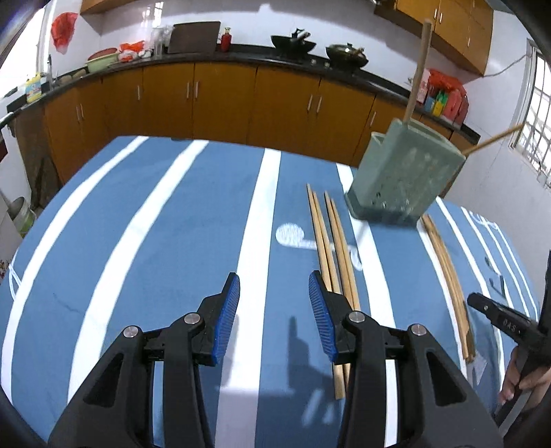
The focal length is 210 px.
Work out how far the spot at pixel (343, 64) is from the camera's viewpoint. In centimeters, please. The depth is 113.4 cm.
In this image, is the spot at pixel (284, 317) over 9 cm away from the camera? yes
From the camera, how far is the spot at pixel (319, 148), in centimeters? That's 139.3 cm.
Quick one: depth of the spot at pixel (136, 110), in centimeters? Approximately 110.0 cm.
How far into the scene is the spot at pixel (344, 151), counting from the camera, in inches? About 55.2 in from the camera.
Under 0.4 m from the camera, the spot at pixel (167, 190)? yes
